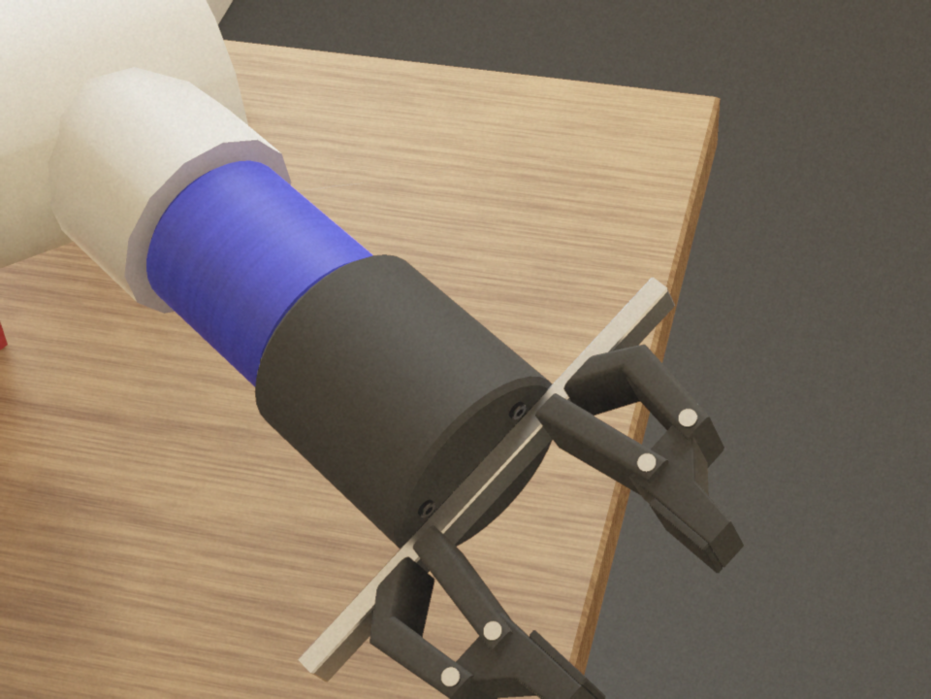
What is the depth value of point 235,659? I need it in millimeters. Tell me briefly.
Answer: Somewhere near 588mm.
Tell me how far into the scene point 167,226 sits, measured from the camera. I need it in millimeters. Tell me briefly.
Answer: I'd say 495mm.
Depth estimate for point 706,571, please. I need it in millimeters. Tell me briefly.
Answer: It's about 1471mm away.
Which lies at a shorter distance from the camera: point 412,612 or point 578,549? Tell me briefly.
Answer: It looks like point 412,612 is nearer.
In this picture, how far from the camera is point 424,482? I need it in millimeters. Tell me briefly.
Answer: Around 444mm.
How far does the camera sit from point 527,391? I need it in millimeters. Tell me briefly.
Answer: Looks like 454mm.
